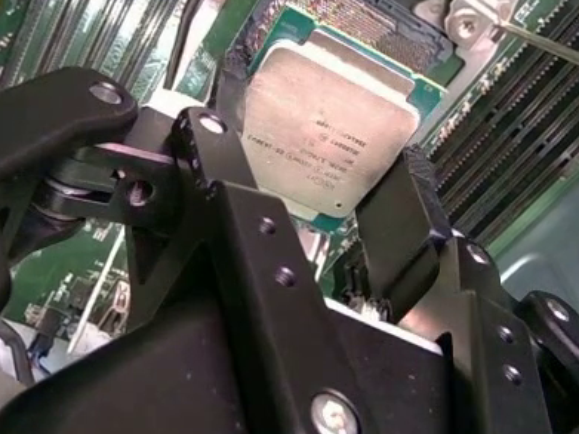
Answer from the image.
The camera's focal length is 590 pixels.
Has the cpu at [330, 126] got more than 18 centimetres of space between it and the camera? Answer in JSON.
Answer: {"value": false}
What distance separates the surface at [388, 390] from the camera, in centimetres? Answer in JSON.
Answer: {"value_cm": 8.3}
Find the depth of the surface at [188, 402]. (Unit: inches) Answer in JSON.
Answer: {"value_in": 2.6}
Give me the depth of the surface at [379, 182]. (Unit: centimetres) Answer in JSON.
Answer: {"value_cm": 15.3}
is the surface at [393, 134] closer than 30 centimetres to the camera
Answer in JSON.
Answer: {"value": true}
